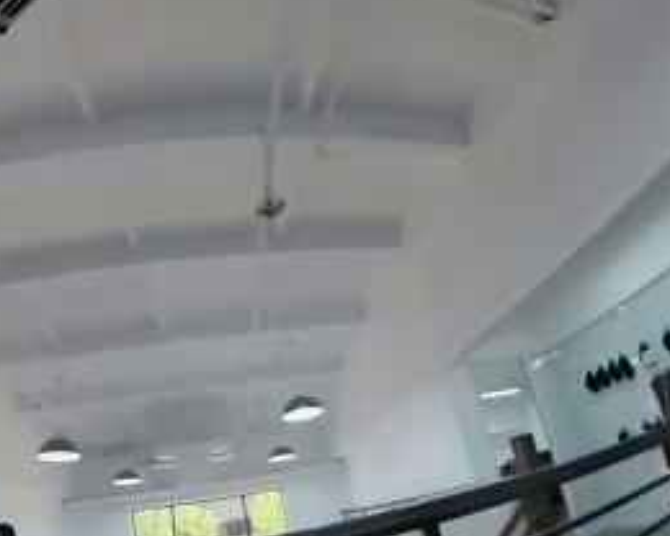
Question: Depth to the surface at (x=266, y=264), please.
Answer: About 171.1 inches

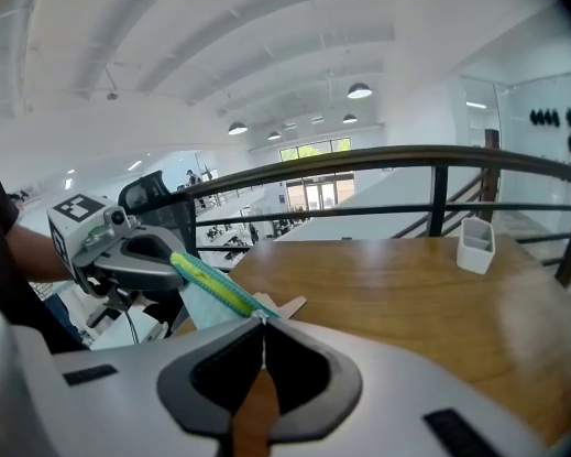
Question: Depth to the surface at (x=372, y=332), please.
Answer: About 9.8 inches

